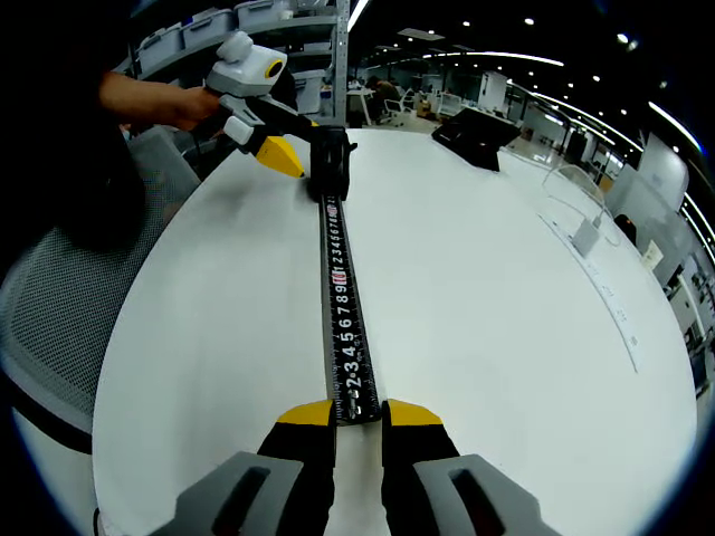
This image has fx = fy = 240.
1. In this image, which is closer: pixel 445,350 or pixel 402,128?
pixel 445,350
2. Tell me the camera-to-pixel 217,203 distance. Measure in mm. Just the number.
275
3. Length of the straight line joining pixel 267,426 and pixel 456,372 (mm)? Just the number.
125
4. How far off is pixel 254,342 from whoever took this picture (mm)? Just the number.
149
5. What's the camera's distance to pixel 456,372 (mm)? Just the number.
142
